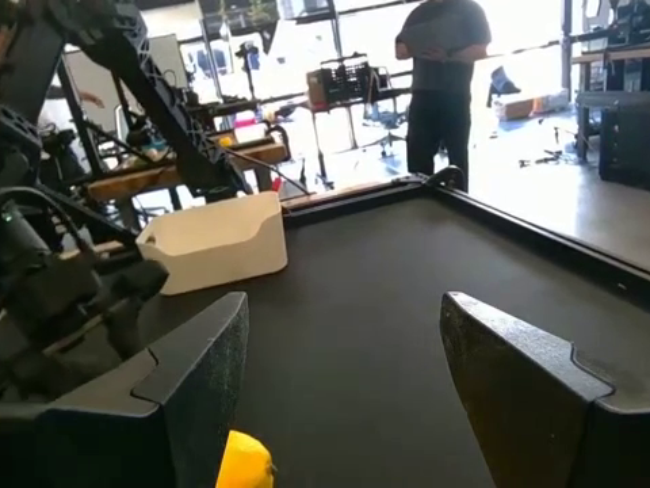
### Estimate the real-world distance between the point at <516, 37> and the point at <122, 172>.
It comes to 3.60 meters.

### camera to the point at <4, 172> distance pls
0.35 meters or so.

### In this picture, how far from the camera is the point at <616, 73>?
Somewhere near 3.46 meters.

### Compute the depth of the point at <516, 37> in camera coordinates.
3.87 meters, roughly.

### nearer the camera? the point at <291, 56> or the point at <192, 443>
The point at <192, 443> is in front.

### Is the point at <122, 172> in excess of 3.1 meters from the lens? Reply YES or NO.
NO

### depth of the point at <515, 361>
Roughly 0.08 meters.

